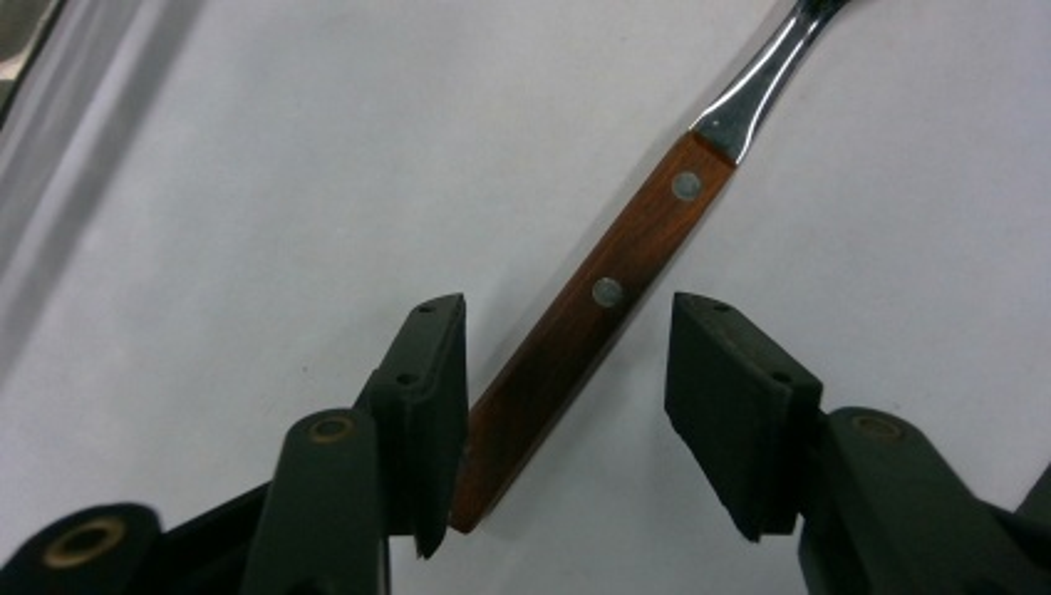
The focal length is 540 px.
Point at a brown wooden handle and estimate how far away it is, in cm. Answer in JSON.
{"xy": [516, 412], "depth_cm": 11.6}
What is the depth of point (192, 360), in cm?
12.5
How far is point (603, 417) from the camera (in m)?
0.122
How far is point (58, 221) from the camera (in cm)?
12.4
